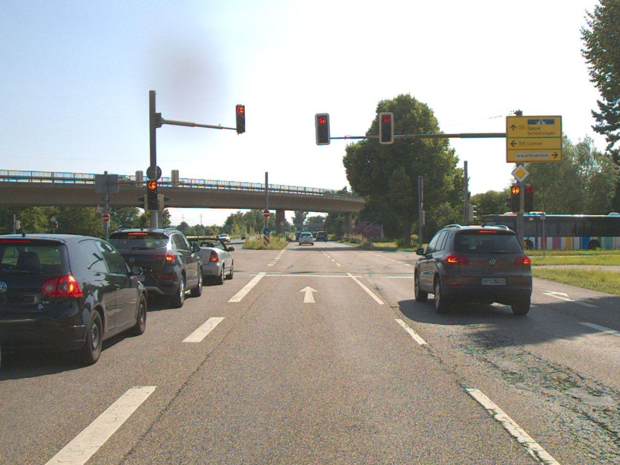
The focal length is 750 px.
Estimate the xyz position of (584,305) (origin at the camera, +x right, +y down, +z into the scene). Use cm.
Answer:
(603, 154, 1633)

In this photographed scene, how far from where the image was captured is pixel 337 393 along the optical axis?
23.3 feet

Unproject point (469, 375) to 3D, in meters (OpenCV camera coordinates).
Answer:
(1.71, 1.47, 8.02)

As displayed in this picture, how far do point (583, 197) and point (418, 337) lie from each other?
64368 mm

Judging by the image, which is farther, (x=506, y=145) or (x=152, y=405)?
(x=506, y=145)

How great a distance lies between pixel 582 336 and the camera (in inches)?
445

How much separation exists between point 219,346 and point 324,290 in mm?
9740

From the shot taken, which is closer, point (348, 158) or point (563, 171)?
point (563, 171)

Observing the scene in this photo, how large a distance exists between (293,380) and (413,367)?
1.48 meters

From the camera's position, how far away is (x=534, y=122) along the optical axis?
33555 mm

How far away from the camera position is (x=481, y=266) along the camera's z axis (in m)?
13.7

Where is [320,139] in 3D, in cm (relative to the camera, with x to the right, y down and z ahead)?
(46, -400, 3379)

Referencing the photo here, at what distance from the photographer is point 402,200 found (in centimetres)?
7288

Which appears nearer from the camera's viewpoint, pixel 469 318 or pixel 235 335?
pixel 235 335

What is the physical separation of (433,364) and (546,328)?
4.46 m

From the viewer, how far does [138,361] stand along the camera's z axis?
29.0 ft

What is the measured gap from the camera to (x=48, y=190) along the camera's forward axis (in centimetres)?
7815

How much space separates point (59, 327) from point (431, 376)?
4052mm

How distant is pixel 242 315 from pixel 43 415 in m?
7.53

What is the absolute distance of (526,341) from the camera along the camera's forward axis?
10746mm

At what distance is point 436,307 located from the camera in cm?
1559

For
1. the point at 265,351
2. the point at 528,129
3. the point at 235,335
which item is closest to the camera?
the point at 265,351

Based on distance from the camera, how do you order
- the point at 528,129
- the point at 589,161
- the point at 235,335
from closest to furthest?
the point at 235,335 → the point at 528,129 → the point at 589,161
